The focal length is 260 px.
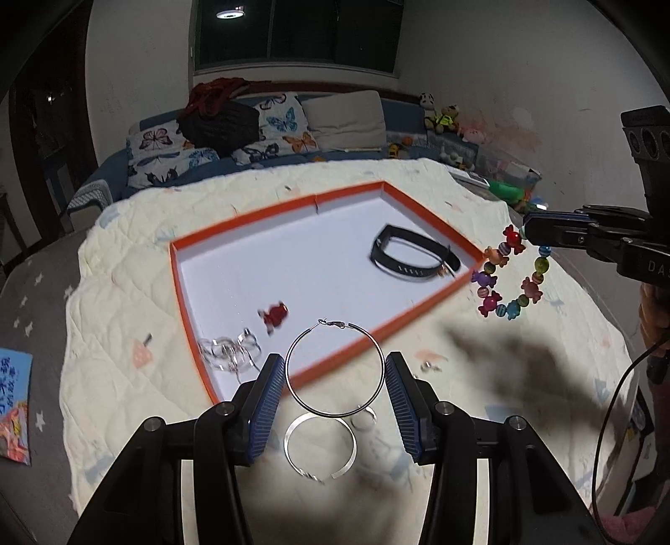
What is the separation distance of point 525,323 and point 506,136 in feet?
6.298

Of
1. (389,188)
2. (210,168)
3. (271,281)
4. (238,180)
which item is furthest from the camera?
(210,168)

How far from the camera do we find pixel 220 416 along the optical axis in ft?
0.231

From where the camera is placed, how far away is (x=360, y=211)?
33.6 cm

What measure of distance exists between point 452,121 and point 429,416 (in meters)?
2.318

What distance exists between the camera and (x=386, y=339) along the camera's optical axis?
21.4cm

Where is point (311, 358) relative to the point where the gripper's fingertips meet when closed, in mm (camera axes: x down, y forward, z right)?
(17, 65, -18)

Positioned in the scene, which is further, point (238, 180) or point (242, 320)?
point (238, 180)

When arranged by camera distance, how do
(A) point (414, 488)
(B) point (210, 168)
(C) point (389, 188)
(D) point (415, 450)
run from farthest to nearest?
(B) point (210, 168)
(C) point (389, 188)
(A) point (414, 488)
(D) point (415, 450)

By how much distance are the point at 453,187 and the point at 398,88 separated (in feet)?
8.268

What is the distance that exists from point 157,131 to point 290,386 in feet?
5.605

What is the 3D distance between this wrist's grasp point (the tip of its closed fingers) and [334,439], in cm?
7.1

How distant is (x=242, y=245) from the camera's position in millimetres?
272

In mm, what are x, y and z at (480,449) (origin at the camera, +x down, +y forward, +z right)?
(51, 62, 46)

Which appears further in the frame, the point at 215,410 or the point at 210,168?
the point at 210,168

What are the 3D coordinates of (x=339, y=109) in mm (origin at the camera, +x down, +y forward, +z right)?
(-1241, 1437, 25)

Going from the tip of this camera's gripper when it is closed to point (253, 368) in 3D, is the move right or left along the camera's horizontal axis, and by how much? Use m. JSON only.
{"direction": "left", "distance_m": 0.063}

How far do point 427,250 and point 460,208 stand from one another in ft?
0.556

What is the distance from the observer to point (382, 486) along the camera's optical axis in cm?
13.2

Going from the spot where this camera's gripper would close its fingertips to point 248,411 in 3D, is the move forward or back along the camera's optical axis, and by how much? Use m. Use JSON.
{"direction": "back", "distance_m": 0.054}

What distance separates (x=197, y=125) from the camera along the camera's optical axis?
3.625 feet

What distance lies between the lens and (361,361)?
20.0 cm

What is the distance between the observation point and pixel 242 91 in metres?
1.301

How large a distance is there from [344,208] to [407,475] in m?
0.311

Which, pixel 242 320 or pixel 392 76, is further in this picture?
pixel 392 76

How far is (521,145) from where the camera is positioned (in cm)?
125.6

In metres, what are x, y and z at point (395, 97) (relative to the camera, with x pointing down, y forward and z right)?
(-1.698, 1.742, 0.527)
